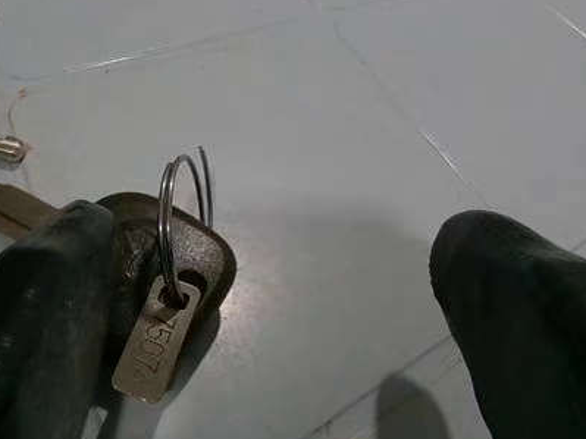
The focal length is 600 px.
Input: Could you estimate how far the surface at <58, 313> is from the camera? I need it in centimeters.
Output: 7 centimeters.
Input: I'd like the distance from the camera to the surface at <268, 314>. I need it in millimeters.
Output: 125 millimeters.
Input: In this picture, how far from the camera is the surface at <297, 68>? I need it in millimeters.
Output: 187 millimeters.
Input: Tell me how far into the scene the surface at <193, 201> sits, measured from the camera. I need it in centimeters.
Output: 14 centimeters.
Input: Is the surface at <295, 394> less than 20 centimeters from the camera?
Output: Yep.
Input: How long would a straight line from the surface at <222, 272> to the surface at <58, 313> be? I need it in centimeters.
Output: 5 centimeters.
